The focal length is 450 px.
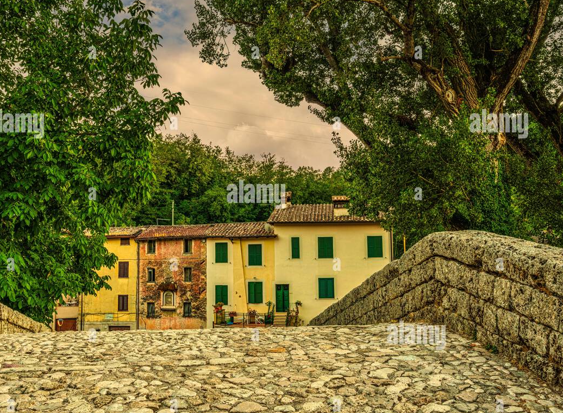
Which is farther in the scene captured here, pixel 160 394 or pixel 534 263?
pixel 534 263

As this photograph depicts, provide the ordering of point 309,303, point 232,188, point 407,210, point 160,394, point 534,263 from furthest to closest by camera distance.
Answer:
point 232,188 > point 309,303 > point 407,210 > point 534,263 > point 160,394

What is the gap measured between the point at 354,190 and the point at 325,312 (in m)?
3.64

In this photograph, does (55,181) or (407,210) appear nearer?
(55,181)

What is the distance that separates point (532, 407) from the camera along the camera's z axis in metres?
3.38

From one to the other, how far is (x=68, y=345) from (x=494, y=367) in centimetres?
465

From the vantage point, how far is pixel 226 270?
1086 inches

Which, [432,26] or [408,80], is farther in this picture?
[408,80]

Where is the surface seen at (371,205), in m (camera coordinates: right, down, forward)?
(2.47, -0.02, 12.48)

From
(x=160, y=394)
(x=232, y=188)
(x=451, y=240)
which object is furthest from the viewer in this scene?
(x=232, y=188)

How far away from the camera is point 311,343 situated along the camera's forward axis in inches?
208

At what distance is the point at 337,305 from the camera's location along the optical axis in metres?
11.4

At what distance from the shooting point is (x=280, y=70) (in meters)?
14.8

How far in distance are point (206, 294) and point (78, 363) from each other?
2418cm

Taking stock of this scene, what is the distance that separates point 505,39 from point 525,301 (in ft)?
35.0

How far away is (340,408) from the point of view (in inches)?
130

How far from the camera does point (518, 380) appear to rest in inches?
152

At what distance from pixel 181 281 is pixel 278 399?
2596 cm

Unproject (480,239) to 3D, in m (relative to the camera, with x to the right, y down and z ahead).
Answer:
(2.31, 0.38, 5.31)

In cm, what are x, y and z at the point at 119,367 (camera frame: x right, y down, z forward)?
(-158, 156, 419)

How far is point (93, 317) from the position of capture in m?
29.0

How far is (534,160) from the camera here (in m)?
13.3

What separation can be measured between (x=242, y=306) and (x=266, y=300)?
1597mm
